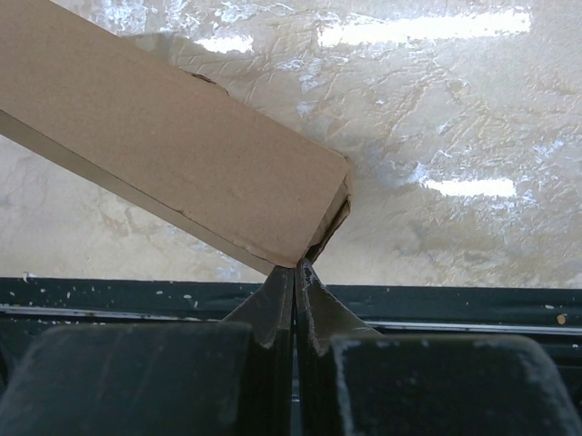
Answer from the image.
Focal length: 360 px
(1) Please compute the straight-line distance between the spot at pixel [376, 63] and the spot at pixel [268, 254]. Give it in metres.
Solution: The distance is about 0.138 m.
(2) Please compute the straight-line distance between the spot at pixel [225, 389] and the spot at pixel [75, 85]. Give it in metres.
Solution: The distance is about 0.174 m.
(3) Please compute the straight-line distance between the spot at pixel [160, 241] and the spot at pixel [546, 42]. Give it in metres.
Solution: The distance is about 0.277 m.
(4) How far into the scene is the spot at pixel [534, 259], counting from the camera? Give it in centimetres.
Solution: 23.1 cm.
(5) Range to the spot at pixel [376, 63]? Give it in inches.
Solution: The depth is 8.2 in.
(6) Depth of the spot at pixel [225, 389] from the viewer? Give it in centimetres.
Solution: It's about 3.2 cm away.
